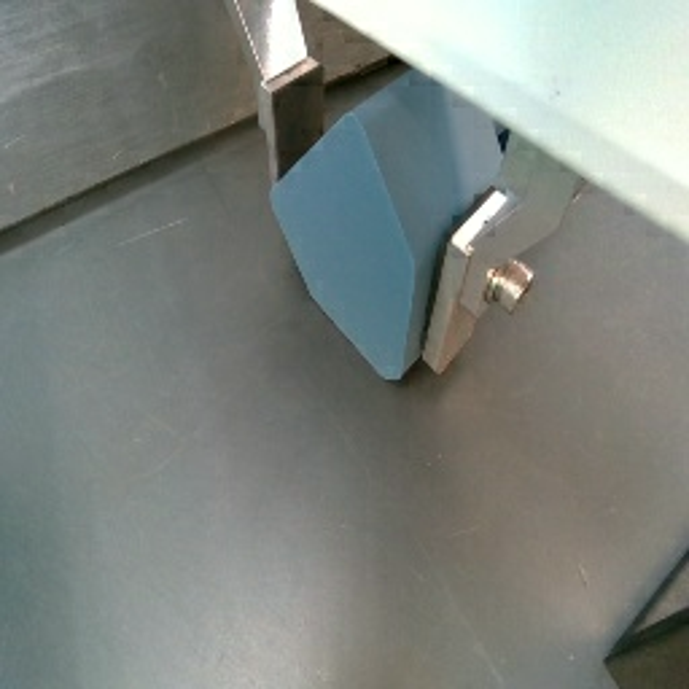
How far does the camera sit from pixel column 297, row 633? 10.7 centimetres.
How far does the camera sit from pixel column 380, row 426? 13.4 centimetres.
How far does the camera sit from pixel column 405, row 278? 11.5 centimetres.
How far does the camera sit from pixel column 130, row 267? 17.2 centimetres.
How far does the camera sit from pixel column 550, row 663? 10.2 centimetres.
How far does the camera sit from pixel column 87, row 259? 17.5 centimetres.
